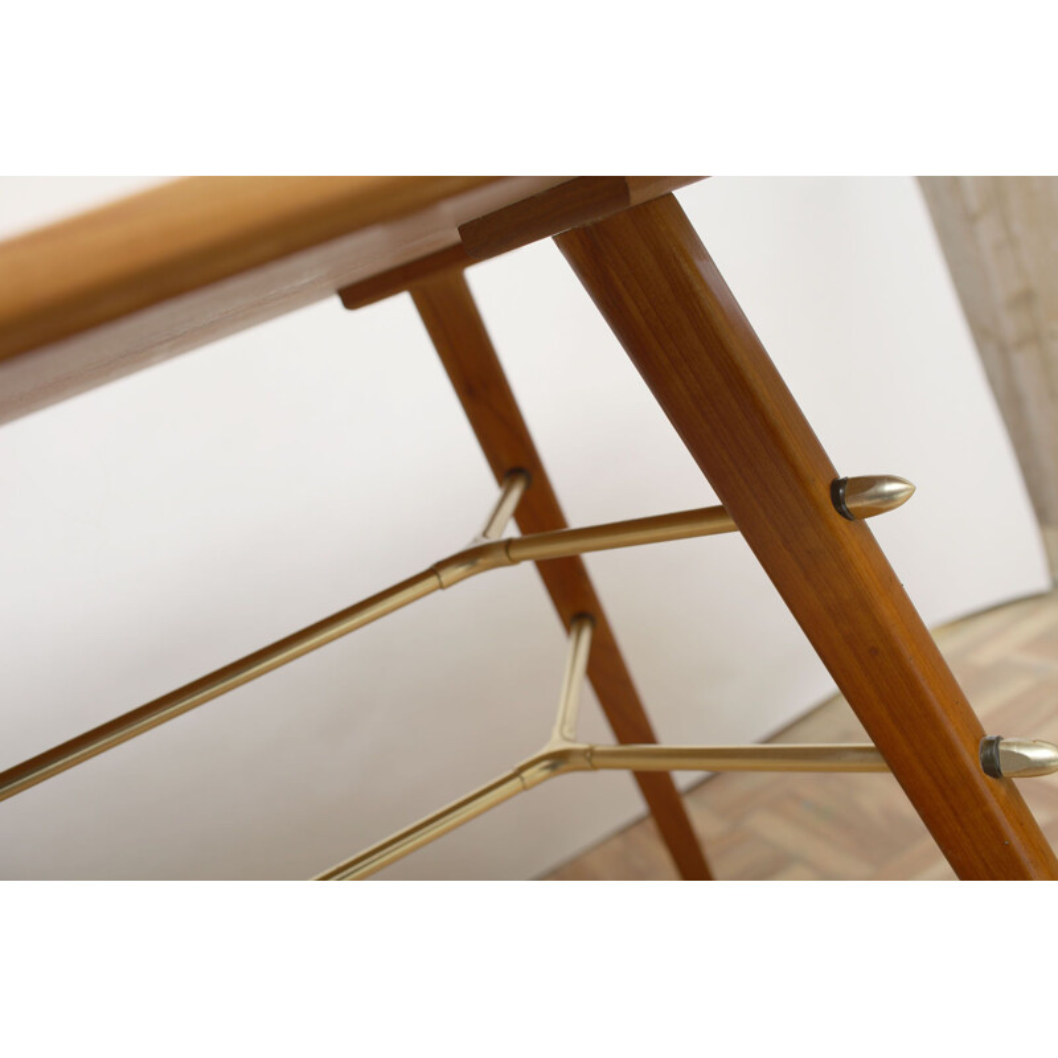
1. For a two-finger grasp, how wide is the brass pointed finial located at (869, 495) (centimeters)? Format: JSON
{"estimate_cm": 2.0}
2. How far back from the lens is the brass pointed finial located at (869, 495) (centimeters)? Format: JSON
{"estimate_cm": 81.1}
